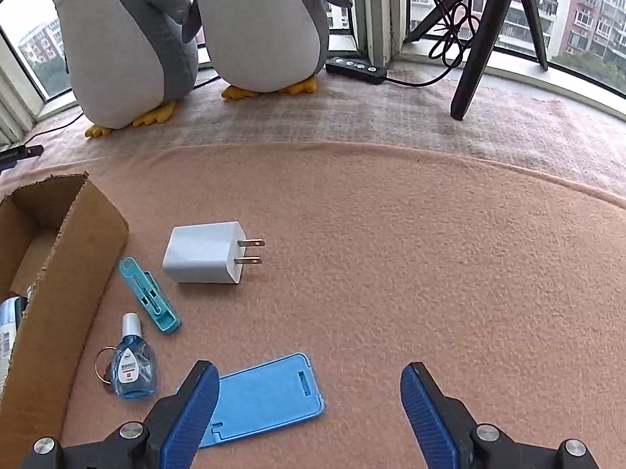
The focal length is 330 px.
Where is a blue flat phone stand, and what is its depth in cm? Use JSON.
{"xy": [262, 398], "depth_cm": 16.5}
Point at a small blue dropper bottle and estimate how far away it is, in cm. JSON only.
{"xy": [132, 366], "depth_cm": 16.9}
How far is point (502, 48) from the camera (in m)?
0.313
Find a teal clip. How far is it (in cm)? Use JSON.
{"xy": [149, 295], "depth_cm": 19.1}
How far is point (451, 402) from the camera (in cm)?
8.5
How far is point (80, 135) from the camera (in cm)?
35.9
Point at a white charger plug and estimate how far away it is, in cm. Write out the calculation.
Position in the image: (207, 254)
Edges: (212, 284), (214, 223)
Size in pixels = sqrt((214 - 212)**2 + (284 - 223)**2) = 61 px
Physical size ~ 3.9 cm
Distance = focal length * physical size / size in pixels = 330 * 3.9 / 61 = 21.1 cm
